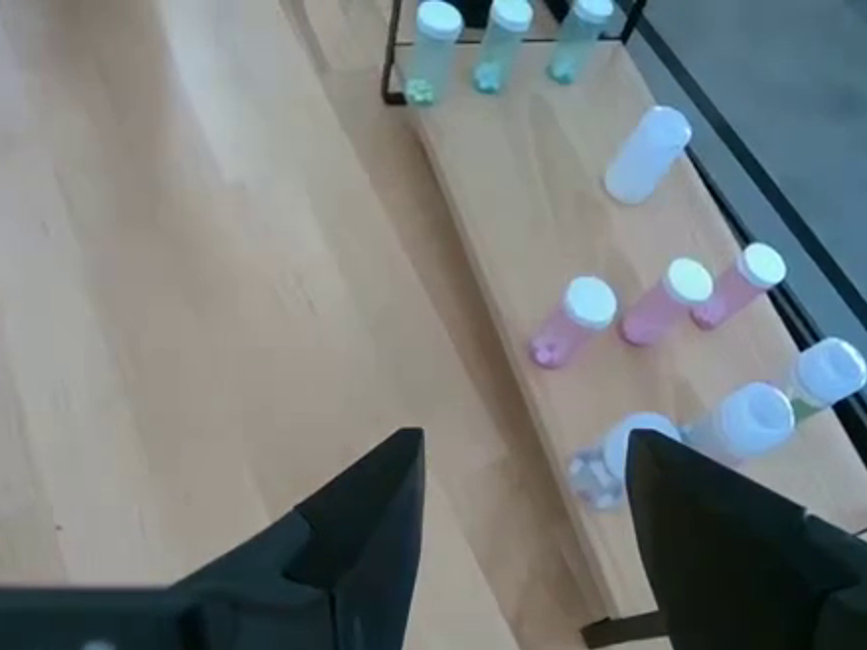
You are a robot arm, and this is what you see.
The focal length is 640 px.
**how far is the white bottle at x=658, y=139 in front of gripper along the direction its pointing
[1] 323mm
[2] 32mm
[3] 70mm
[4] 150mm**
[1] 323mm

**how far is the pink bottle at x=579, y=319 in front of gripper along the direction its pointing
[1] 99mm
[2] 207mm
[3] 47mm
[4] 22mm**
[2] 207mm

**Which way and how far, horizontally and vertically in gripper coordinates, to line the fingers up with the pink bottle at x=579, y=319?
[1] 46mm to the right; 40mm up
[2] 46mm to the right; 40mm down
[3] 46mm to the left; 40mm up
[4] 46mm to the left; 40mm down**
[2] 46mm to the right; 40mm down

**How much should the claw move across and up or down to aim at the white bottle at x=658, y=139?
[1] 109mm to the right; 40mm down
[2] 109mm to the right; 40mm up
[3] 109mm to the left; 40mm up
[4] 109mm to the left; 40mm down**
[2] 109mm to the right; 40mm up

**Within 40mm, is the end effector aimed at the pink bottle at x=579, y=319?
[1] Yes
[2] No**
[2] No

